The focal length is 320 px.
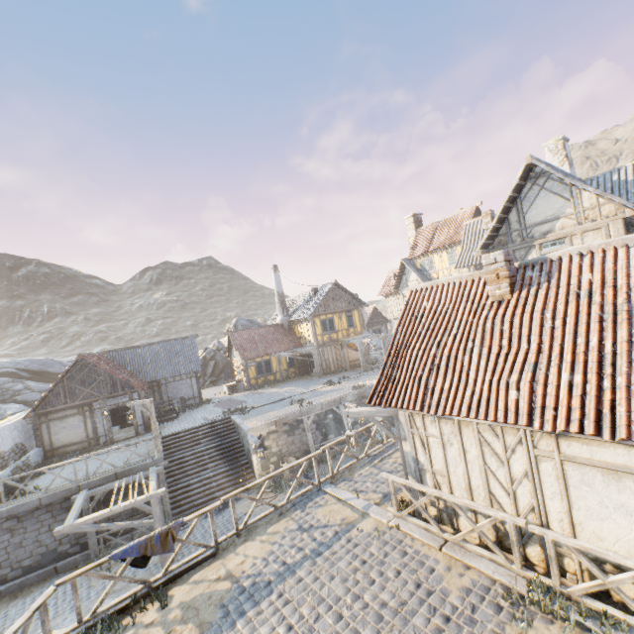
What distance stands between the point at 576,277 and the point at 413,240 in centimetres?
2795

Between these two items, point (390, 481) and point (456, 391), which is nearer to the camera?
point (456, 391)

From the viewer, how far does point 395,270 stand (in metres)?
39.1

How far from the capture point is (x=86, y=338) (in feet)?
253

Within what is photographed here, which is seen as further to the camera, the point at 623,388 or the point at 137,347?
the point at 137,347

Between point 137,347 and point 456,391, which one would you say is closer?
point 456,391

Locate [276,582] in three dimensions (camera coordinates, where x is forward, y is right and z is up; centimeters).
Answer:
(695, -88, -583)

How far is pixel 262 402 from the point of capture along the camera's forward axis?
2417 centimetres

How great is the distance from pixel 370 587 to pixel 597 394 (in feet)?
18.4

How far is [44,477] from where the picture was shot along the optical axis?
1630 cm

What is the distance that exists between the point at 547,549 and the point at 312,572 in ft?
15.4

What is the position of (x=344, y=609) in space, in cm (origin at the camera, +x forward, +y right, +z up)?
(604, 52, -557)

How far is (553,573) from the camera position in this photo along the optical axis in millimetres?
5523

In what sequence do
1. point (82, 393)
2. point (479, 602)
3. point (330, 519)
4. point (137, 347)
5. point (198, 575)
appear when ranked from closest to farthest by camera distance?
point (479, 602) < point (198, 575) < point (330, 519) < point (82, 393) < point (137, 347)

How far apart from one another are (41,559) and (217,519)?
7258 millimetres

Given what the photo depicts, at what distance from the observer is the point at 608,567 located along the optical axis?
16.9ft

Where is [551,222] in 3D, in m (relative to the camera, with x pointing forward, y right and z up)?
(12.05, 8.91, 3.60)

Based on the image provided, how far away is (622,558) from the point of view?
4.77 m

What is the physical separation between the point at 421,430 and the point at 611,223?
32.6 feet

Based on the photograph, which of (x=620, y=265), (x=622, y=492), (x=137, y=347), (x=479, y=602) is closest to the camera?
(x=622, y=492)

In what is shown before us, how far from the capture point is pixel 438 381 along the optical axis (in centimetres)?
768

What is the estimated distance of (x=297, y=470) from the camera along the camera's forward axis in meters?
18.0

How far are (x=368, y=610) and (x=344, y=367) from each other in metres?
25.9
